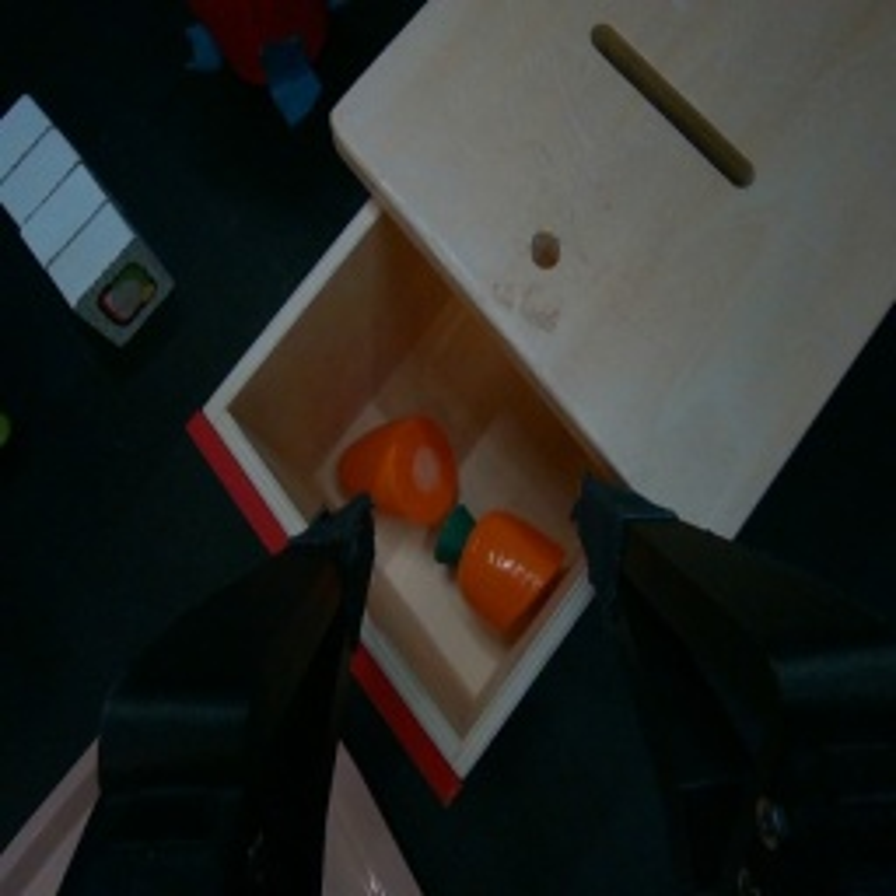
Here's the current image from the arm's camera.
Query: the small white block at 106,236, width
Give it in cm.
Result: 1.9 cm
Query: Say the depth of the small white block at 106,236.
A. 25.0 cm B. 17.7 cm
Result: A
